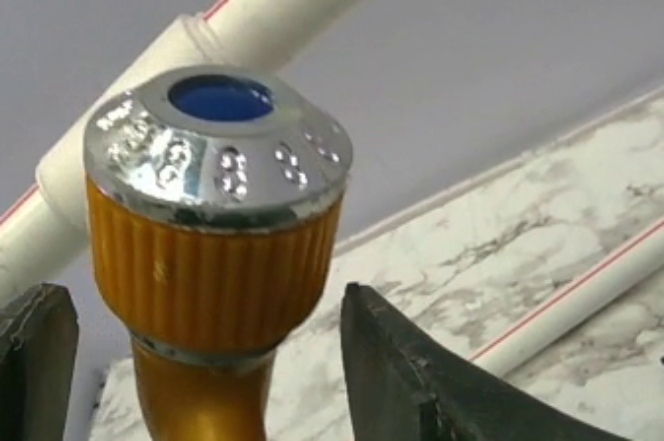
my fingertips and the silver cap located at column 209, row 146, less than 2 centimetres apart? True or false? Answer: false
